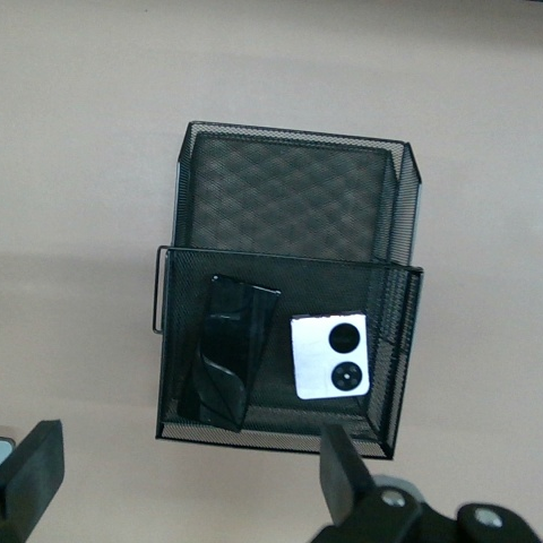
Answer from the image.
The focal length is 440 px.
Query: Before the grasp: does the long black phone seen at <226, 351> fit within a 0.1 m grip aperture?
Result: Yes
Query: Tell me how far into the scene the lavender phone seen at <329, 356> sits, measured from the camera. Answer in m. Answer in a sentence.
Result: The lavender phone seen at <329, 356> sits 0.443 m from the camera.
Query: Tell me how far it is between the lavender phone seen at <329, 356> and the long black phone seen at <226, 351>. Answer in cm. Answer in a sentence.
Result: The Euclidean distance from the lavender phone seen at <329, 356> to the long black phone seen at <226, 351> measures 10.4 cm.
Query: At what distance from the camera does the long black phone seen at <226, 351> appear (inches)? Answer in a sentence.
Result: The distance between the lens and the long black phone seen at <226, 351> is 17.6 in.
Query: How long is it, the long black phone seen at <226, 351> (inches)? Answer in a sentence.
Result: The length of the long black phone seen at <226, 351> is about 6.0 in.
